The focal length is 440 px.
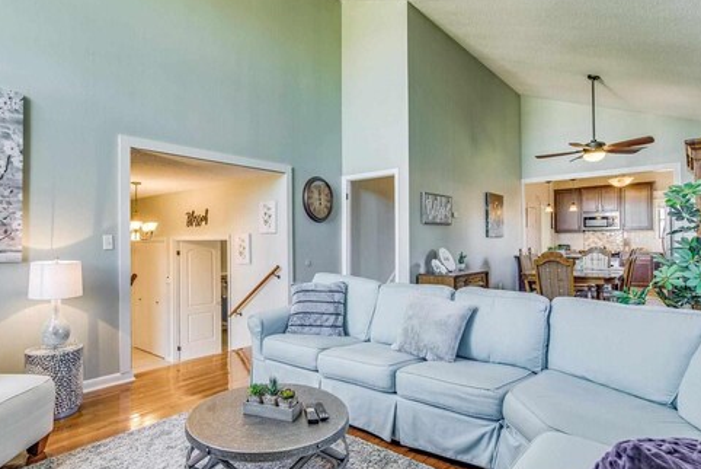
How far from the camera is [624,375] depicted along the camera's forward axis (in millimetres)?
2296

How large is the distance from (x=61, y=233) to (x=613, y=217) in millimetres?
10338

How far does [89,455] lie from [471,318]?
8.21ft

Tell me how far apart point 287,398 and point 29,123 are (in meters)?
3.07

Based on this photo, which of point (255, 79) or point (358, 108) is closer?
point (255, 79)

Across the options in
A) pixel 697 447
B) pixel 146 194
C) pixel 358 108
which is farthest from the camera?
pixel 146 194

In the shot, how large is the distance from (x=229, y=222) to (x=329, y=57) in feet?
8.55

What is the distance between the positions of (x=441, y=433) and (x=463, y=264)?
13.6 ft

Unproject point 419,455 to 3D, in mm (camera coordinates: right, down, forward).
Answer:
(404, 1311, 2591)

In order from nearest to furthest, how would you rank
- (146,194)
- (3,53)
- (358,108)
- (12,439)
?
(12,439) < (3,53) < (358,108) < (146,194)

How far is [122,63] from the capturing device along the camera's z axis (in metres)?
3.94

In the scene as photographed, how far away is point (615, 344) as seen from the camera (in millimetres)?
2388

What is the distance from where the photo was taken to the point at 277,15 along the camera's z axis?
211 inches

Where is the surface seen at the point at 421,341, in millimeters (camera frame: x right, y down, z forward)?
(453, 705, 2898)

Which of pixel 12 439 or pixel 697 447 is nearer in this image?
pixel 697 447

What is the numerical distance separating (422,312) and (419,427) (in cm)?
74

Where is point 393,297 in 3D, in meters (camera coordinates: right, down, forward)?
(0.32, 0.49, 3.41)

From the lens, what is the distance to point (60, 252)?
348 centimetres

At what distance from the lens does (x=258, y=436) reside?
1.81m

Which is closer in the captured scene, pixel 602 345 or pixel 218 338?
pixel 602 345

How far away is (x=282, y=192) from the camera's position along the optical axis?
5.39 metres

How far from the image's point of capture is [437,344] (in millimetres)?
2835

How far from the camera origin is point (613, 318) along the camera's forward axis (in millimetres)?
2469
